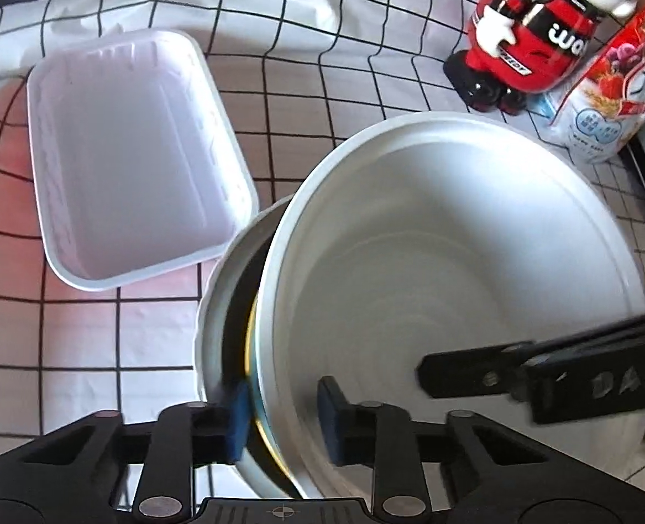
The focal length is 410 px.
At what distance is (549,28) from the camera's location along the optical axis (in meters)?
0.247

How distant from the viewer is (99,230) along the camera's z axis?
21.3 centimetres

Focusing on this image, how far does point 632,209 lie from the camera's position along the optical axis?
1.328 feet

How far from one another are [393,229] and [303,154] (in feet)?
0.456

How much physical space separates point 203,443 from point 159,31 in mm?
261

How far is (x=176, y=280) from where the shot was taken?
220 mm

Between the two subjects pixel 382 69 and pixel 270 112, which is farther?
pixel 382 69

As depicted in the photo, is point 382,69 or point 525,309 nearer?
point 525,309

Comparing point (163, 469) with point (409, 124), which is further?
point (409, 124)

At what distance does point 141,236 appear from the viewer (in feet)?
0.724

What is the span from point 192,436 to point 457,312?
0.400 ft

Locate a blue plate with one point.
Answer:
[260, 420]

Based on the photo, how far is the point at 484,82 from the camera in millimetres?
337

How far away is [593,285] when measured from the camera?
13.4 centimetres

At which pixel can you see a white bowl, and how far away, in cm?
(447, 275), 16.6 cm

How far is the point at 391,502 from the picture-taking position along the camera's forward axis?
0.060 meters

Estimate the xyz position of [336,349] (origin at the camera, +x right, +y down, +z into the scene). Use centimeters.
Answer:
(0.6, 3.2, 15.1)

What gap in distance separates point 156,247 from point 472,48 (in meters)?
0.314

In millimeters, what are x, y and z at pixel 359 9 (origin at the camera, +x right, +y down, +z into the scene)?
(35, -205, 291)
